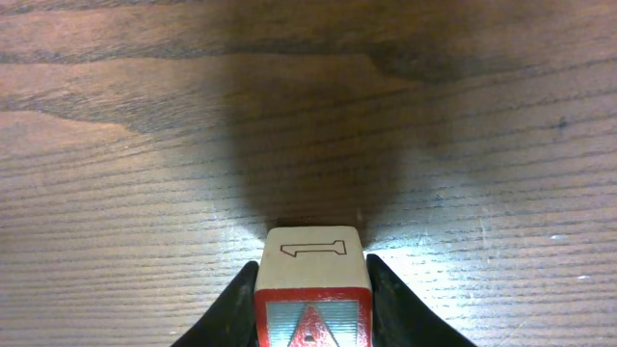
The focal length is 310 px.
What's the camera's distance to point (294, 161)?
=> 9.8 centimeters
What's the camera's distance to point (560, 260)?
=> 9.9 centimeters
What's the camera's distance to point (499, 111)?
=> 8.6 centimeters
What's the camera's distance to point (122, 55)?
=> 9.4 centimeters
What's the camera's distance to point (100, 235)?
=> 11.8 centimeters
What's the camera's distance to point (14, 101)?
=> 10.3 centimeters
